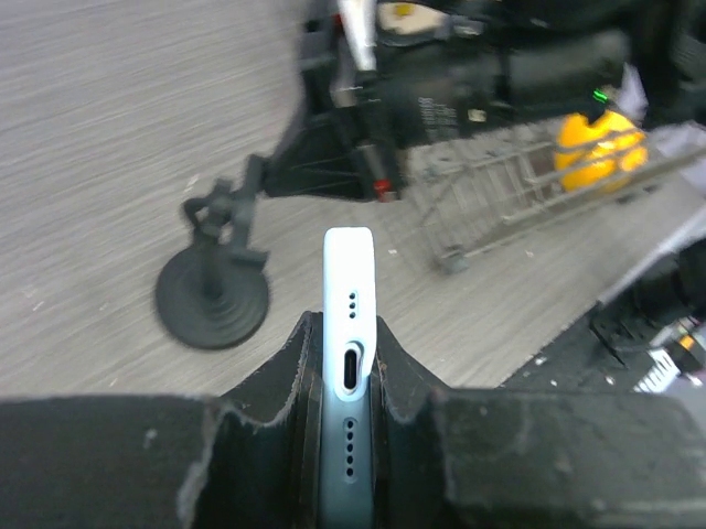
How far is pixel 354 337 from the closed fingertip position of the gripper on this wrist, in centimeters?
5.5

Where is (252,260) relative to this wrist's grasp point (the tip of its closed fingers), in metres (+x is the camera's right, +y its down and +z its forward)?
(-0.054, -0.022, 0.095)

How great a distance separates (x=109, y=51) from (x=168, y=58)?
6.6cm

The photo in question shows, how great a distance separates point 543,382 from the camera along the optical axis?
0.49m

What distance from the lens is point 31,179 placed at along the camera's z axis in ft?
1.44

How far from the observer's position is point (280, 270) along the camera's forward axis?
1.525 feet

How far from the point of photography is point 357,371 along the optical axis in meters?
0.10

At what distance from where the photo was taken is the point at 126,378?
392 millimetres

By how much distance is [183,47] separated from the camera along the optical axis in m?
0.54

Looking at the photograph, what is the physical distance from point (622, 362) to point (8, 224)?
0.69 meters

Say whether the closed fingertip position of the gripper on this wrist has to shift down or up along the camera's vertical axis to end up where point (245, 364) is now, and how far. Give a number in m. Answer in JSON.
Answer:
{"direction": "down", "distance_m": 0.077}

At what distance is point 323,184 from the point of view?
266 millimetres

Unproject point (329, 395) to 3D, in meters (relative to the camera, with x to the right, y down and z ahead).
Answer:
(-0.005, 0.027, 0.092)

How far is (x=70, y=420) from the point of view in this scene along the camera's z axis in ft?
0.11

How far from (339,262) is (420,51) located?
142mm

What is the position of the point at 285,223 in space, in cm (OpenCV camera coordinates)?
(-7.7, -4.9, 48.7)

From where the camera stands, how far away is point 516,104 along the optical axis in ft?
0.64

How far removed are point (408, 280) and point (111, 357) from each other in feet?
1.02

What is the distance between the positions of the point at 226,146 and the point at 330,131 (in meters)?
0.32

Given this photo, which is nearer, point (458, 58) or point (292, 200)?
point (458, 58)

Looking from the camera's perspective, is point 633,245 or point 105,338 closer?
point 105,338

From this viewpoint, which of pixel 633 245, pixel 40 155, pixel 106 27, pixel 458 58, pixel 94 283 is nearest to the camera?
pixel 458 58

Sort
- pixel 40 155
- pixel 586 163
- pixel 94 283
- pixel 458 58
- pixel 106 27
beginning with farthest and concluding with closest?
pixel 106 27 → pixel 586 163 → pixel 40 155 → pixel 94 283 → pixel 458 58

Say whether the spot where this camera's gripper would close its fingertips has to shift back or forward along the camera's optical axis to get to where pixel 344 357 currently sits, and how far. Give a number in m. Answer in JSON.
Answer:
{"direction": "back", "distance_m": 0.054}

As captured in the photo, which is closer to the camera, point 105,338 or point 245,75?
point 105,338

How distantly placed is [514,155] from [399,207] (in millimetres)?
191

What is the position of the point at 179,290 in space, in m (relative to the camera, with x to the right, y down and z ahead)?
(-0.168, 0.023, 0.416)
